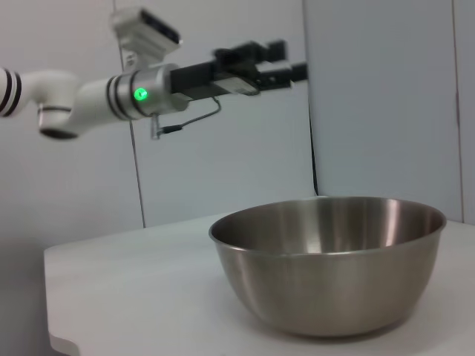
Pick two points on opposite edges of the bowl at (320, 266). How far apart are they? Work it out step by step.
Physical span ≈ 17.9 cm
Edges: (223, 267), (433, 267)
Span in pixels = 433 − 223 = 210 px
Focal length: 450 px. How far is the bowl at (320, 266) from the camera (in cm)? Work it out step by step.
Distance = focal length × physical span / span in pixels = 450 × 17.9 / 210 = 38.4 cm
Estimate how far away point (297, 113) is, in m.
1.030
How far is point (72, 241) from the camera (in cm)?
84.4
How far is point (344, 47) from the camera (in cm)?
91.3
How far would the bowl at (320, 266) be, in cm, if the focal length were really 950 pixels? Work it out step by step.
Distance = focal length × physical span / span in pixels = 950 × 17.9 / 210 = 81.0 cm
